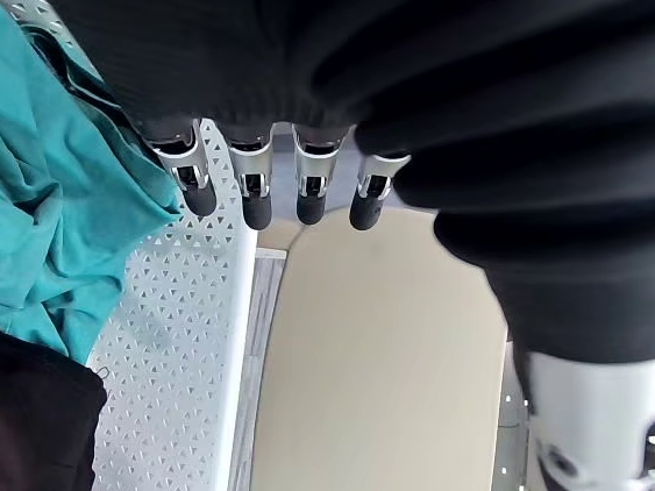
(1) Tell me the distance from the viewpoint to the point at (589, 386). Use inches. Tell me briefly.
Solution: Its depth is about 3.9 inches.
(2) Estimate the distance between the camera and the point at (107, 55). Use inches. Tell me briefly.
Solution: About 2.8 inches.
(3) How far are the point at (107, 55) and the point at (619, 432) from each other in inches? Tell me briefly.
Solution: The distance is about 6.4 inches.
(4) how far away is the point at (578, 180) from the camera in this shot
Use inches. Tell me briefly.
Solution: Roughly 2.4 inches from the viewpoint.
